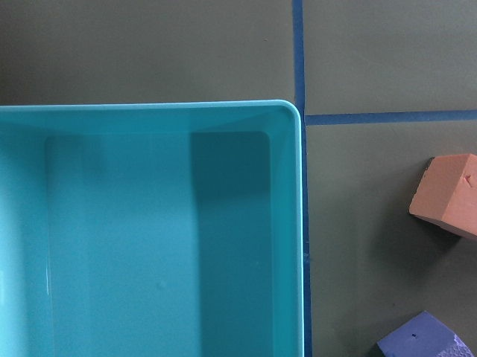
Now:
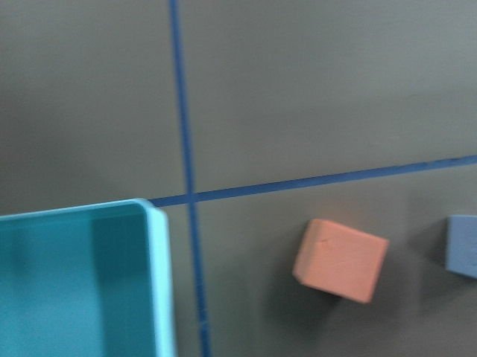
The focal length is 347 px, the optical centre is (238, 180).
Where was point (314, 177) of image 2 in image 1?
[441, 109]
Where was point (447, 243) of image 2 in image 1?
out of view
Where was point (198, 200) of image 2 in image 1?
[307, 123]
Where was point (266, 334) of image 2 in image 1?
[368, 275]
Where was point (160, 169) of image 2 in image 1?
[269, 84]
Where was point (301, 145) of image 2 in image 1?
[431, 71]
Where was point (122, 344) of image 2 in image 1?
[214, 270]
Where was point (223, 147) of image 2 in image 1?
[342, 65]
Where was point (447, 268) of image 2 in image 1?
out of view
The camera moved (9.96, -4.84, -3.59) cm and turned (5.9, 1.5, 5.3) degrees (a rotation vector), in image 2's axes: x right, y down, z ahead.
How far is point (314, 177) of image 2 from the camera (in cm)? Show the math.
Same point in image 1: (441, 109)
Lens distortion: small
Corrected for the turn = (441, 109) rotated by (-5.9, -1.5, -5.3) degrees = (420, 129)
Disparity in x = 420 - 314 = 106 px
Pixels from centre = 420 - 238 = 182 px
Depth = (focal length * move right - pixels from centre * move ahead) / disparity = (347 * 9.96 - 182 * (-3.59)) / 106 = (3456.12 - (-653.38)) / 106 = 4109.5 / 106 = 38.8 cm
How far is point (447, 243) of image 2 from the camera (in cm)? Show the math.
Same point in image 1: out of view, so can't triangulate
Estimated depth ~ 38.1 cm
